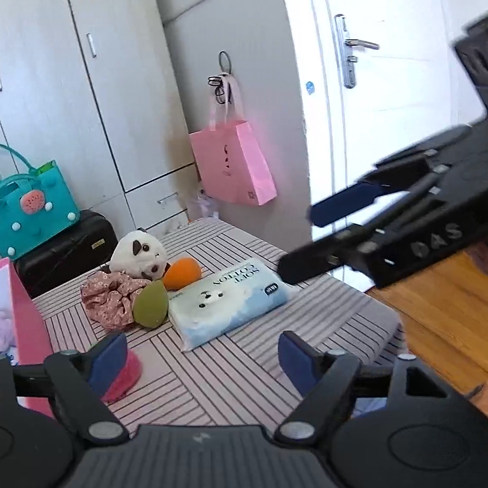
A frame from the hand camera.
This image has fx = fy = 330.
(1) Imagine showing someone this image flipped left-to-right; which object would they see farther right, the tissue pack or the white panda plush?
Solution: The white panda plush
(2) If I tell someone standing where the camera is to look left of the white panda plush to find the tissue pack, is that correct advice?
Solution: No
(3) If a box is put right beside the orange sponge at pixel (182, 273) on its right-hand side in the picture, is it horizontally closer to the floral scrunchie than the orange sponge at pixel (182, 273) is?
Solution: No
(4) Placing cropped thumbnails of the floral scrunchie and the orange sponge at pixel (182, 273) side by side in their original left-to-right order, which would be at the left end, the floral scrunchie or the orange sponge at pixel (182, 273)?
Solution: The floral scrunchie
